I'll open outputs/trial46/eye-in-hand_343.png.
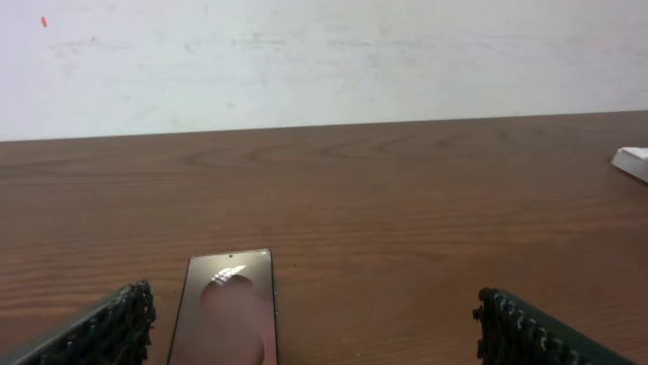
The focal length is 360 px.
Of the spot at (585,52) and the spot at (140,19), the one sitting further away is the spot at (585,52).
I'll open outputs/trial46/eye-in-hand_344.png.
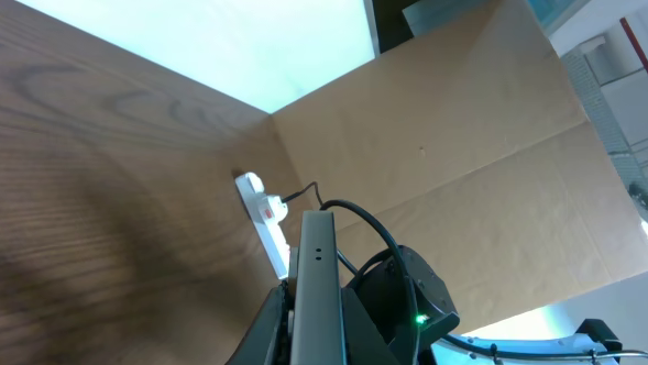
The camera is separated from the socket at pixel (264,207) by 644 millimetres.
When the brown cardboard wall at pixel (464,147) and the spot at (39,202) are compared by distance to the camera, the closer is the spot at (39,202).
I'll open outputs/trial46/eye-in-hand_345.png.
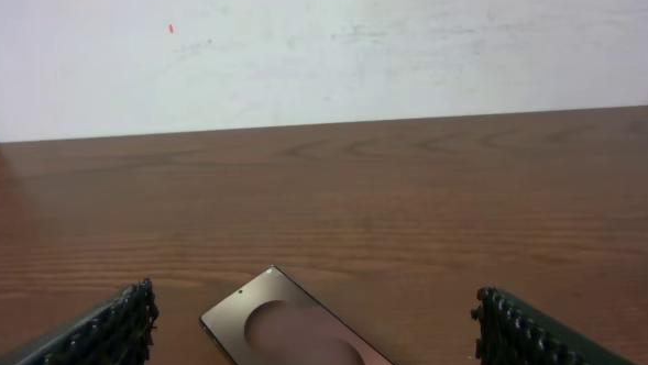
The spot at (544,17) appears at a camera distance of 544 millimetres.
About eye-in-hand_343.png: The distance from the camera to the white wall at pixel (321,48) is 571 millimetres.
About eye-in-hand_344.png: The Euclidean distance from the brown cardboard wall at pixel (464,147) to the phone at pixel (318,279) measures 970 millimetres.
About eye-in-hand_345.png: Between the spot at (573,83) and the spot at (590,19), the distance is 100 millimetres.
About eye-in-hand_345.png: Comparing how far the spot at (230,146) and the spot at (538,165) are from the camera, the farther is the spot at (230,146).
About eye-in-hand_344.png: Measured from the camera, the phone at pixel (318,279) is 87 millimetres away.
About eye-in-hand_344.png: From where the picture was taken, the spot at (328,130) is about 1057 millimetres away.
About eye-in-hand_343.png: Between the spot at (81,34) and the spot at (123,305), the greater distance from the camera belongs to the spot at (81,34).
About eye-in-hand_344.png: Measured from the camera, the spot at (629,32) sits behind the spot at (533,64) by 1662 millimetres.
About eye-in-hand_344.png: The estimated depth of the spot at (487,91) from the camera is 951 millimetres.
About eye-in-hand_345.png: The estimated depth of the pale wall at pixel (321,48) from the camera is 545 millimetres.
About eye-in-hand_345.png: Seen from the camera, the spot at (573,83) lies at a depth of 603 millimetres.
